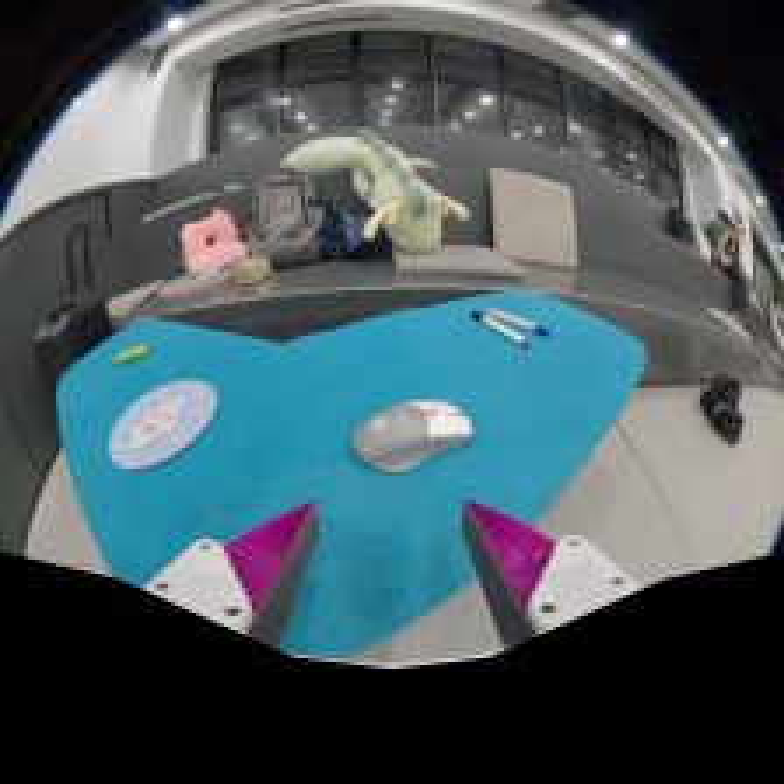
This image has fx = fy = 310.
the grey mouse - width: 6.0cm
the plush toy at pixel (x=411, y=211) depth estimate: 93.0cm
